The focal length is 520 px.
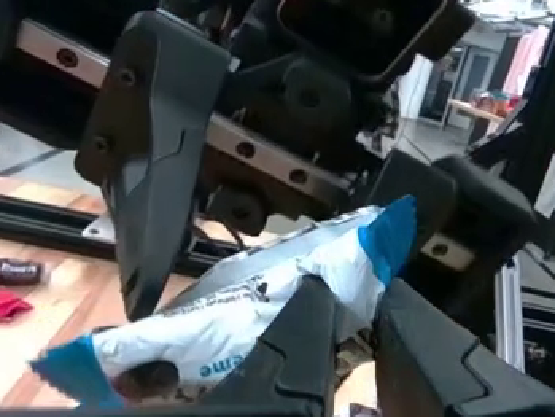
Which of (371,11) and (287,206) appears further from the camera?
(287,206)

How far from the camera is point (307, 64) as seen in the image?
16.4 cm

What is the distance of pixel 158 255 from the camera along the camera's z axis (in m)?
0.112

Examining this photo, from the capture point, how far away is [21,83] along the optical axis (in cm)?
16.5

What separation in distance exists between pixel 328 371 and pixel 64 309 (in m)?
0.442

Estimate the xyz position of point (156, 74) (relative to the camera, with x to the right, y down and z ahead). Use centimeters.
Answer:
(-3.1, -3.5, 13.6)

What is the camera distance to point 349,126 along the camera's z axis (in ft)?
0.558

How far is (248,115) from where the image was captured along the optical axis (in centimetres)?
16.9

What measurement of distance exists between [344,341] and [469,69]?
164.11 inches

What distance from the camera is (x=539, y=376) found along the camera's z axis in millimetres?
598

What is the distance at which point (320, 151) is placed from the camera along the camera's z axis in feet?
0.574

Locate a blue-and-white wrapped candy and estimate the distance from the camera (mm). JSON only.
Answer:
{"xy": [247, 315], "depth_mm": 103}

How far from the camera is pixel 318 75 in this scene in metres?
0.164

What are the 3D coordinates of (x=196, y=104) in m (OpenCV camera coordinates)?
(-0.021, -0.028, 0.140)

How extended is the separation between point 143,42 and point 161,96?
0.016 meters

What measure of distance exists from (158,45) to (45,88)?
0.053 metres

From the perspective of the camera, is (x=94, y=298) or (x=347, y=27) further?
(x=94, y=298)

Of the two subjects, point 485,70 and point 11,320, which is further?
point 485,70
